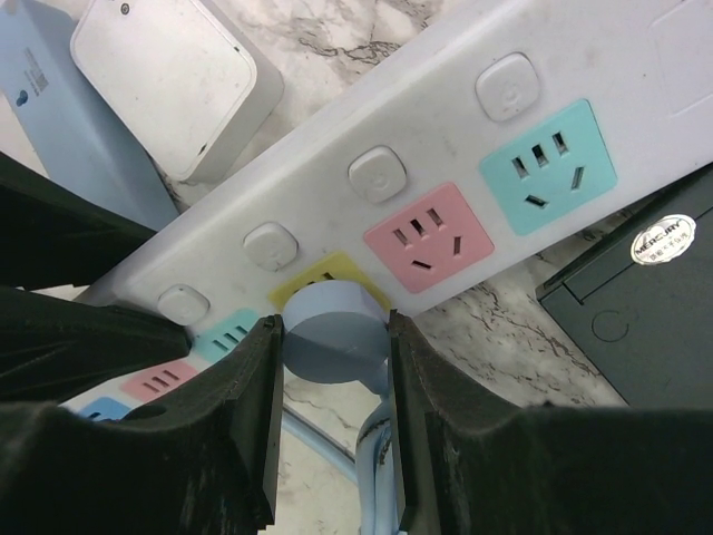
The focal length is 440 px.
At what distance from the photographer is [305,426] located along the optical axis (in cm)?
22.1

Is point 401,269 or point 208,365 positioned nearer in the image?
point 401,269

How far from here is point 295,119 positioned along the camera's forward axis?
20.5cm

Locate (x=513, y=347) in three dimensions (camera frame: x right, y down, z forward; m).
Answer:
(0.064, 0.032, 0.181)

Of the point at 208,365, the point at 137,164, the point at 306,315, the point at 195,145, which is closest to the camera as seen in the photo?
the point at 306,315

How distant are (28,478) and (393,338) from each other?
9.5 cm

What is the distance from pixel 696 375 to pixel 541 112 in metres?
0.098

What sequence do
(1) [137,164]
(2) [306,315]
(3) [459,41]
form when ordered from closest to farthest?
(3) [459,41] → (2) [306,315] → (1) [137,164]

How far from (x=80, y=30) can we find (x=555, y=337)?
26.7 centimetres

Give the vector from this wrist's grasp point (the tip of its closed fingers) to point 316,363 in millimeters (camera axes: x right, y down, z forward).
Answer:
(-8, 11, -8)

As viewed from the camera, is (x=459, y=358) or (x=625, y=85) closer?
(x=625, y=85)

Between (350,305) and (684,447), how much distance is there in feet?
0.347

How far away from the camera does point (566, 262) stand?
0.557 ft

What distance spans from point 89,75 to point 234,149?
0.283 feet

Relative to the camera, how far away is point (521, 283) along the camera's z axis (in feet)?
0.581

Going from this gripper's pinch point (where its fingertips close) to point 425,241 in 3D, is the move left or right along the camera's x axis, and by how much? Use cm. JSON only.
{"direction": "right", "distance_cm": 2.6}

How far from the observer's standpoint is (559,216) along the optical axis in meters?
0.130

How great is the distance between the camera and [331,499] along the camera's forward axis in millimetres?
222

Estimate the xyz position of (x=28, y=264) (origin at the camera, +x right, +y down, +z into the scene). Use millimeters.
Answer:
(-124, -2, 162)

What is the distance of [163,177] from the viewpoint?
0.239 m

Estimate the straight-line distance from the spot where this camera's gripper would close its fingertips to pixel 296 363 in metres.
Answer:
0.020

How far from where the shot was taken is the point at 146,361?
156mm

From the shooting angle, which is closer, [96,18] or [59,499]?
[59,499]

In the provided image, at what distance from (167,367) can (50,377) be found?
40 millimetres

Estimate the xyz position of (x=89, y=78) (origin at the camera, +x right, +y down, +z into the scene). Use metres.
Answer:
(-0.137, -0.097, 0.218)

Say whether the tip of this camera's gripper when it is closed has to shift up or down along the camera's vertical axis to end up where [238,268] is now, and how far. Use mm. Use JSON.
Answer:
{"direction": "up", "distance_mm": 20}

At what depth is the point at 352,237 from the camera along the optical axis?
0.135m
